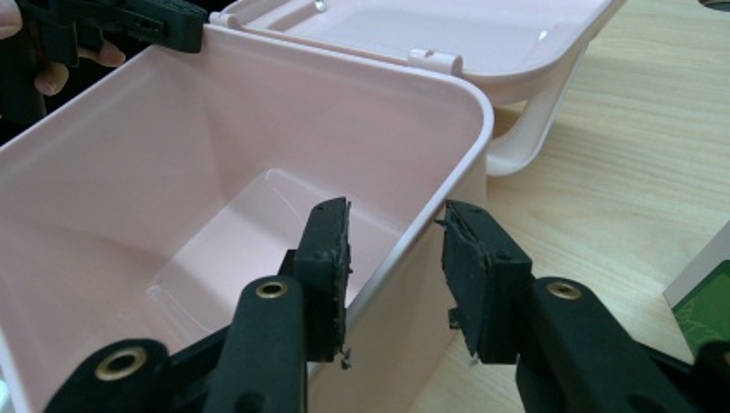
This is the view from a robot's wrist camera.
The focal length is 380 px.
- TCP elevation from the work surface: 117 millimetres
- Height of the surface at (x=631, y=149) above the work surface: 0 millimetres
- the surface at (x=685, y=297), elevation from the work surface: 15 millimetres
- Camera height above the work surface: 210 millimetres
